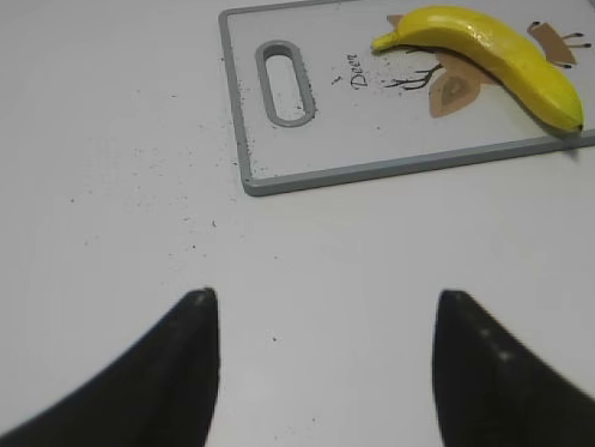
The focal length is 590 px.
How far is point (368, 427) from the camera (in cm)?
32.3
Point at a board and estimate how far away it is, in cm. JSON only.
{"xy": [329, 112], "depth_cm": 47.3}
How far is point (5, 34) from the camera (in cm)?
54.6
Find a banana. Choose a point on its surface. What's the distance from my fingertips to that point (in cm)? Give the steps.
Where the fingertips would meet: at (326, 336), depth ≈ 12.0 cm
Banana: at (473, 34), depth ≈ 48.8 cm
Forward = object depth − fingertip depth = 48.8 − 12.0 = 36.8 cm
Right of the fingertips ≈ 12.9 cm
Down from the fingertips ≈ -15.1 cm
Straight-line distance = √(forward² + right² + down²) = √(36.8² + 12.9² + (-15.1)²) = 41.8 cm
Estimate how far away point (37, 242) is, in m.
0.40
